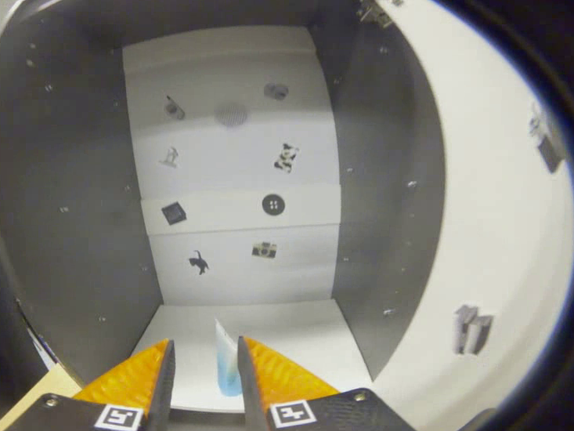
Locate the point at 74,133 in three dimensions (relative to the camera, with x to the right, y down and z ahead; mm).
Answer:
(-247, -130, 223)

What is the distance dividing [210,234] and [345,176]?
26.1cm

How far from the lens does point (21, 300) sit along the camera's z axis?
116mm

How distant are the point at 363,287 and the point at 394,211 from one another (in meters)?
0.140

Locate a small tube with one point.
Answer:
(227, 364)

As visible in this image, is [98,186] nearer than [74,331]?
No

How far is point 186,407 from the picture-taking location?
0.199 meters

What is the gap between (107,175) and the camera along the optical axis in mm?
301

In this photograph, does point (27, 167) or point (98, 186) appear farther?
point (98, 186)

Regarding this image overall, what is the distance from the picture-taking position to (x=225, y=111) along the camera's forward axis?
16.29 inches

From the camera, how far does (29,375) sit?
37.5cm

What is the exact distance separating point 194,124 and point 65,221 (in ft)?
0.967

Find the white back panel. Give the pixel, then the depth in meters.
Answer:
(232,176), 0.433 meters

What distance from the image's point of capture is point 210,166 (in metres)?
0.424

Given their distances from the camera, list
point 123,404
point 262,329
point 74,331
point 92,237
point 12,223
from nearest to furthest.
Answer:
point 123,404
point 12,223
point 74,331
point 92,237
point 262,329

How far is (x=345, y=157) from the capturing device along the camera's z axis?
1.316 ft

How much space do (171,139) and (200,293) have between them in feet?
1.111

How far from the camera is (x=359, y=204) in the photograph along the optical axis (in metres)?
0.367

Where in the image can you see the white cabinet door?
(492, 208)

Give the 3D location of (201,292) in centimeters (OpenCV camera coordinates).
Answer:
(-15.8, 17.0, 45.1)
